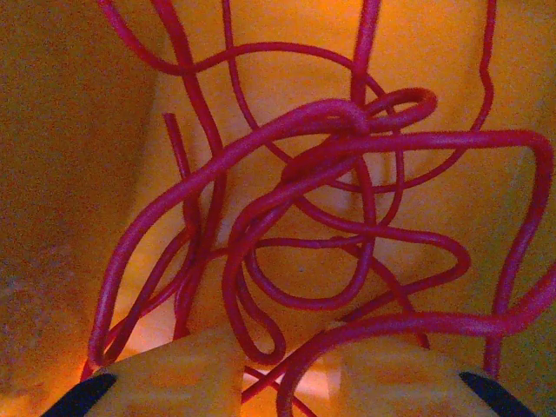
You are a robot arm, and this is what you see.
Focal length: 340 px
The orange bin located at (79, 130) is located 7.4 cm from the end effector's fingertips.
